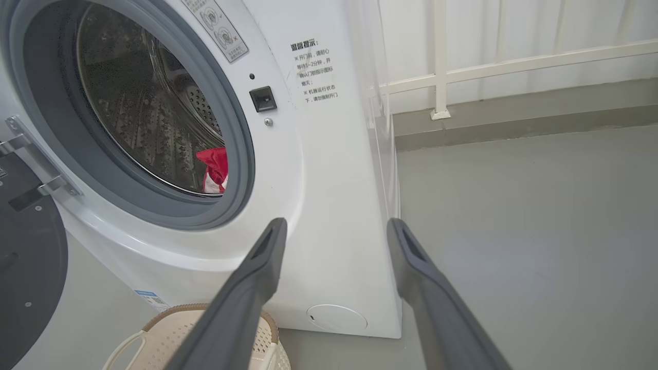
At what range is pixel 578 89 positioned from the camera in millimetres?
841

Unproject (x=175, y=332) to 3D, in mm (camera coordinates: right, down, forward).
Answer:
(-296, 285, 469)

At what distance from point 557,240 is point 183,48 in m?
0.718

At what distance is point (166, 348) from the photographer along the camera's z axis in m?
0.466

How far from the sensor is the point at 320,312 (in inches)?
16.33

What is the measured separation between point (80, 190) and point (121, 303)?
474 mm

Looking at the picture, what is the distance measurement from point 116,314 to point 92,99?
59.2 cm

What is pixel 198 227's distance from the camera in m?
0.370

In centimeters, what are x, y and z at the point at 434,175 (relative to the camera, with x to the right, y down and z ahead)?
(33.0, -2.7, 78.6)

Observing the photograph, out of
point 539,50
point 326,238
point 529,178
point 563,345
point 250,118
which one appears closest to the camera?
point 250,118

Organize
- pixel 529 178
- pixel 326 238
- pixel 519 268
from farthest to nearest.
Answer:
pixel 529 178, pixel 519 268, pixel 326 238

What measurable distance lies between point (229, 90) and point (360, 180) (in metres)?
0.153

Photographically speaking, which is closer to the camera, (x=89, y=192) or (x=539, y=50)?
(x=89, y=192)

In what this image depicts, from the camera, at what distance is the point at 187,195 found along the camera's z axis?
1.451 feet

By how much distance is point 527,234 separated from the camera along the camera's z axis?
1.777 ft

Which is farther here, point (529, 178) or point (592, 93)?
point (592, 93)

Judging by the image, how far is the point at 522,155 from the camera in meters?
0.746

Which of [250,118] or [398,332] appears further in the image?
[398,332]

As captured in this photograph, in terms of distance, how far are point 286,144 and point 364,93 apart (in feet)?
0.310

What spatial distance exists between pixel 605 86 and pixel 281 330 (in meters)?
1.266

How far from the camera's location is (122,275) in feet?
1.609

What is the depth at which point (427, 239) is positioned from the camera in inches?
23.66

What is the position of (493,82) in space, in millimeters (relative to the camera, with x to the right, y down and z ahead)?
(597, -368, 896)
